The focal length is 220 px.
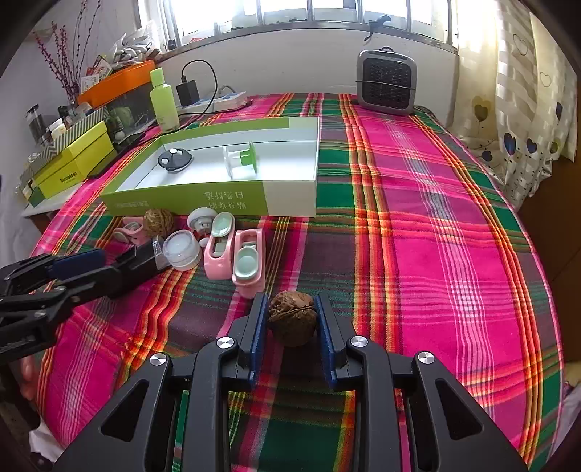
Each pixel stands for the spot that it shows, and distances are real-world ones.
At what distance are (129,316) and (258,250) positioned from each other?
0.370 feet

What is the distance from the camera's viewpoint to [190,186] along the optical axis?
0.16 metres

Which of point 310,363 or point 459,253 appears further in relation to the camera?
point 459,253

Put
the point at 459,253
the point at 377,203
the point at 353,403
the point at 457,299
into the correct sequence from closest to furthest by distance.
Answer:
the point at 353,403, the point at 457,299, the point at 459,253, the point at 377,203

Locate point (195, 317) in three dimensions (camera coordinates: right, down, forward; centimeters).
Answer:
(-6.0, 4.7, 12.9)

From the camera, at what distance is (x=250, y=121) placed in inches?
9.95

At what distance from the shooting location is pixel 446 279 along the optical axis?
5.03 inches

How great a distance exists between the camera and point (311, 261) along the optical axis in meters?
0.15

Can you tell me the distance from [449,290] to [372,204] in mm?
96

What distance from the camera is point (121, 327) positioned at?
0.12m

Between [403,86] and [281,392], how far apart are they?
1.536 ft

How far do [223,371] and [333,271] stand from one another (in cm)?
9.6

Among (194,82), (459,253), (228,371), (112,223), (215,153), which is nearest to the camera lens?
(228,371)

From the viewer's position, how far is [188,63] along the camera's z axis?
39.0 cm

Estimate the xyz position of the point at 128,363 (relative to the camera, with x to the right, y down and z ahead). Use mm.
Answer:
(-109, 81, 106)

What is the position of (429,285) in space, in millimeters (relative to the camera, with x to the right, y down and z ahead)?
(94, 28, 127)

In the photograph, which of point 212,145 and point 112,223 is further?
point 212,145

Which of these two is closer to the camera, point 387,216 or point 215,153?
point 387,216

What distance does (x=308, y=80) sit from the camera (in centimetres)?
51.3

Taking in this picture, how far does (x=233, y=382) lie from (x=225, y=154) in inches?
8.17

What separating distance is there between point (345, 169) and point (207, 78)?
61.8cm

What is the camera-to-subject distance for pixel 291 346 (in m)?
0.11

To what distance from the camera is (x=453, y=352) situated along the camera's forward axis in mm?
95
